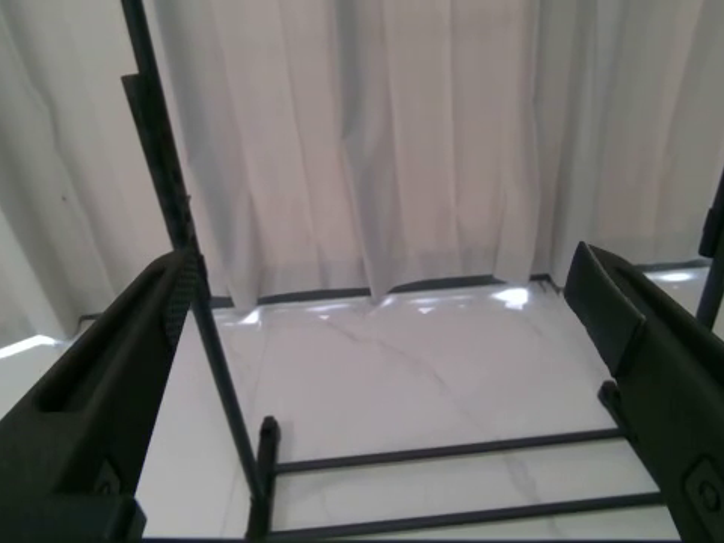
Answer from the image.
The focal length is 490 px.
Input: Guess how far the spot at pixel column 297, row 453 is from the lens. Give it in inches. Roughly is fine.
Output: 39 in
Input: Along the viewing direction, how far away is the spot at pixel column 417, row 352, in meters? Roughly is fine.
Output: 1.23 m
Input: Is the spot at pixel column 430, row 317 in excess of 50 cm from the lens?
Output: yes
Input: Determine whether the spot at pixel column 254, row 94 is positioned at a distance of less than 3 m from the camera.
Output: yes
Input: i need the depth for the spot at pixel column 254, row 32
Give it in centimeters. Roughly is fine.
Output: 115 cm
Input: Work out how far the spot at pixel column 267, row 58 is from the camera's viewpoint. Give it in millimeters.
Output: 1184 mm
